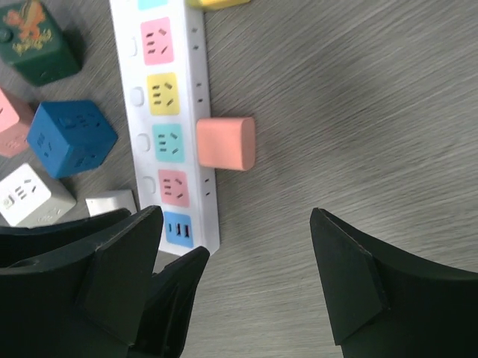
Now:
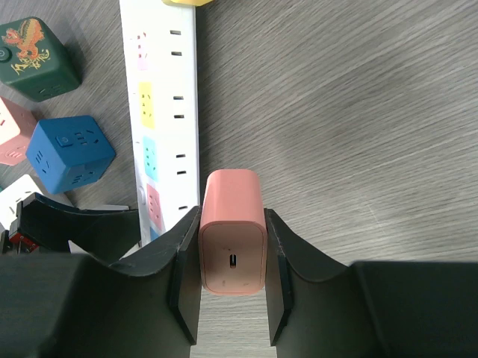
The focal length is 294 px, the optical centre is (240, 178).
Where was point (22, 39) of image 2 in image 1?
[24, 20]
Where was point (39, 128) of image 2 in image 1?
[42, 110]
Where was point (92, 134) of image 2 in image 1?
[93, 118]
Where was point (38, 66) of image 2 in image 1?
[40, 46]
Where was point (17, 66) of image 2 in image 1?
[19, 46]
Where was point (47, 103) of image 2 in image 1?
[45, 92]
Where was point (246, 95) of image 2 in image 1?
[250, 63]
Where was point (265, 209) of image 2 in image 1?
moved
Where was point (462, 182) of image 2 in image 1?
[463, 127]
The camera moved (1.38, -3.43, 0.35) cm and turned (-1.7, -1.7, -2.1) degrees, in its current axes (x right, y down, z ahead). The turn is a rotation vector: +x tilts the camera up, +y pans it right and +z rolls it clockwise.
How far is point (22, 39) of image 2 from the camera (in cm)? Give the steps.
In image 1: (24, 20)
Lens distortion: small
Corrected for the turn = (24, 20) rotated by (1.7, 1.7, 2.1) degrees = (40, 4)
Disparity in y = 4 − 39 = -35 px
Pixels from centre = 4 − 178 = -174 px
Depth = (focal length × move down − pixels from centre × move ahead) ÷ disparity = (294 × (-3.43) − (-174) × 0.35) ÷ (-35) = (-1008.42 − (-60.9)) ÷ (-35) = -947.52 ÷ (-35) = 27.1 cm
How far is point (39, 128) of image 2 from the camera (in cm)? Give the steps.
In image 1: (42, 110)
Lens distortion: small
Corrected for the turn = (42, 110) rotated by (1.7, 1.7, 2.1) degrees = (56, 95)
Disparity in y = 95 − 128 = -33 px
Pixels from centre = 95 − 178 = -83 px
Depth = (focal length × move down − pixels from centre × move ahead) ÷ disparity = (294 × (-3.43) − (-83) × 0.35) ÷ (-33) = (-1008.42 − (-29.05)) ÷ (-33) = -979.37 ÷ (-33) = 29.7 cm
